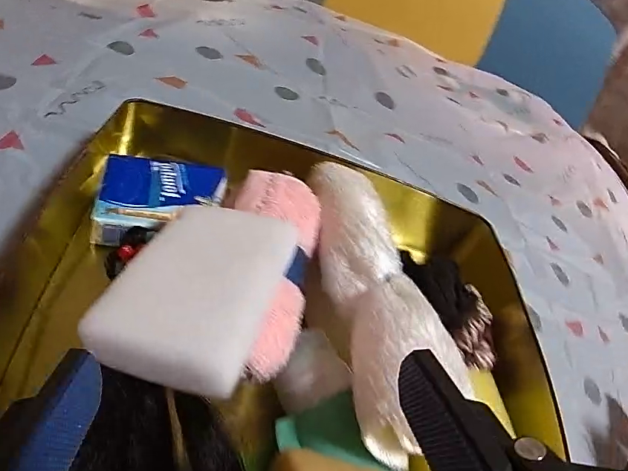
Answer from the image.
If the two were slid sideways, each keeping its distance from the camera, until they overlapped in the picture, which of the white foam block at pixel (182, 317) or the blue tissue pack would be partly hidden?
the blue tissue pack
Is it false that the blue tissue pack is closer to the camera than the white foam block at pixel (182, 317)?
yes
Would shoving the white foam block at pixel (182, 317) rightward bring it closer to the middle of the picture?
yes
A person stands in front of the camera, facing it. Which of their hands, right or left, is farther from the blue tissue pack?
left
